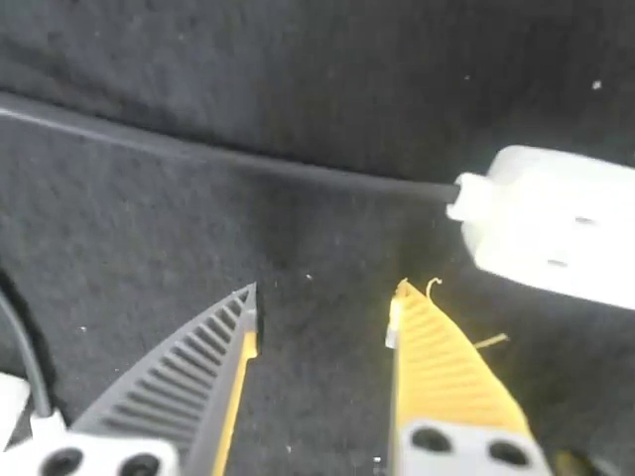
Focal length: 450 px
> distance camera the white outlet socket at <556, 229>
10.0 cm
> Compute the depth of the spot at <40, 200> in camera coordinates.
11.3 cm
> which one closer to camera, the spot at <293, 221> or the spot at <225, 19>?
the spot at <225, 19>
> I'd like the distance from the camera to the spot at <384, 100>.
10.2 cm
> How far is the spot at <315, 391> from me, looking through this camera?
16.1 cm
> How far away from the viewer does the spot at <461, 288> sit?
13.6 cm
> Give me the depth of the spot at <204, 32>.
9.2 cm
